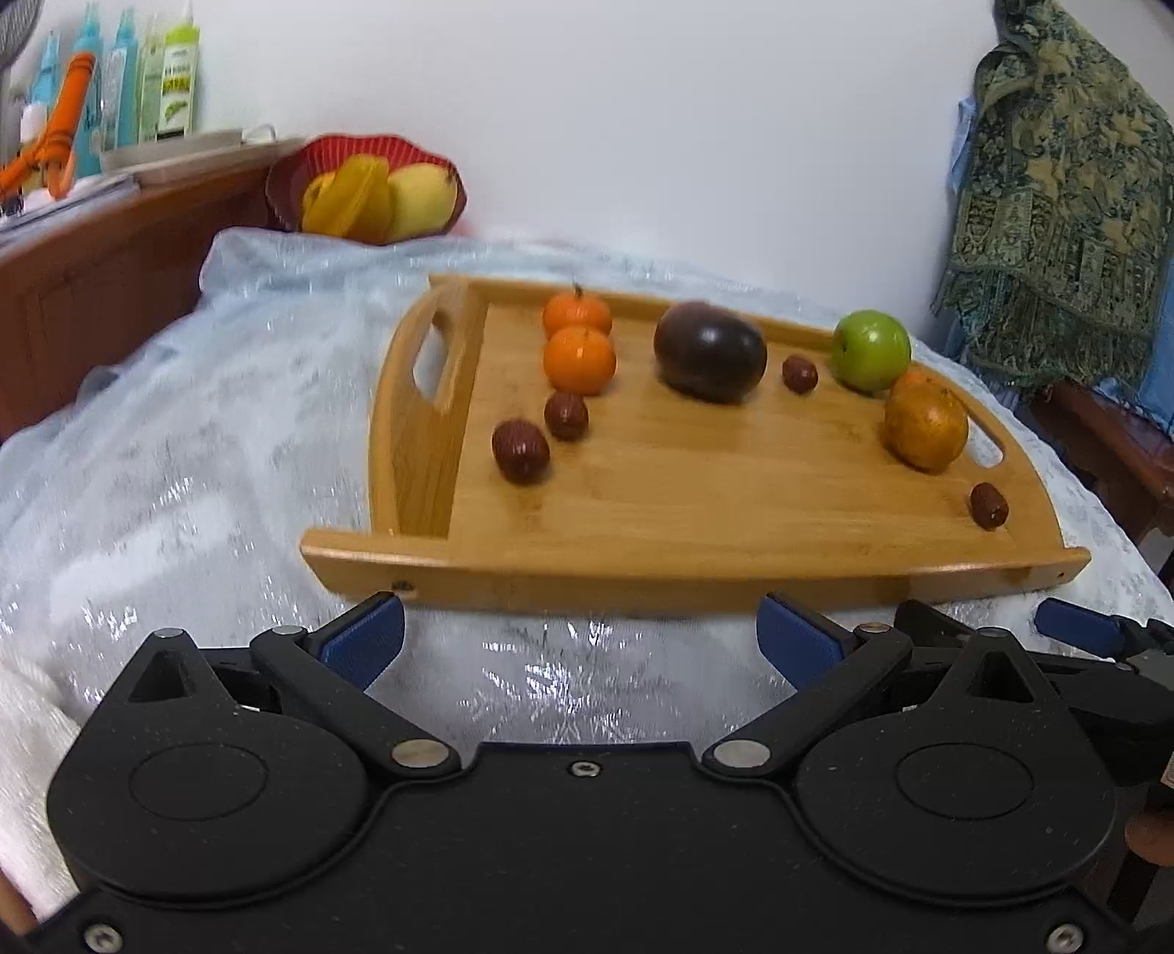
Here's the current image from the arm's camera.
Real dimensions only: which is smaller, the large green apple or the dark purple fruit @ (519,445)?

the dark purple fruit

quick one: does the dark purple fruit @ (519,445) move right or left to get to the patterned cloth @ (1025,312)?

right

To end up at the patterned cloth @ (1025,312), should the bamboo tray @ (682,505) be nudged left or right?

right

